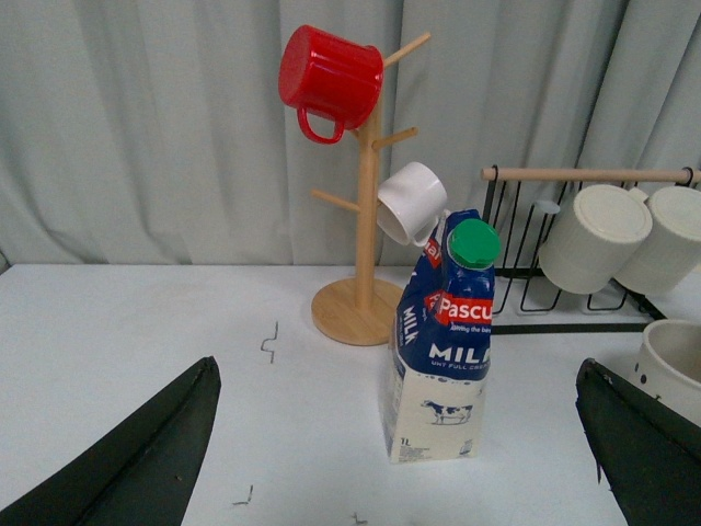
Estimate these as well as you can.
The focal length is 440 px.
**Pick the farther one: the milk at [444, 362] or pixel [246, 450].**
Pixel [246, 450].

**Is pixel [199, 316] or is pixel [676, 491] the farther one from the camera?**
Pixel [199, 316].

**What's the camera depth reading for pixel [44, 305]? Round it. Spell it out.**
Twenty-two inches.

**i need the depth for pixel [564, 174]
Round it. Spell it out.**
Nineteen inches.

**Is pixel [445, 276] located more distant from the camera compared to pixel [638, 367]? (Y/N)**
N.

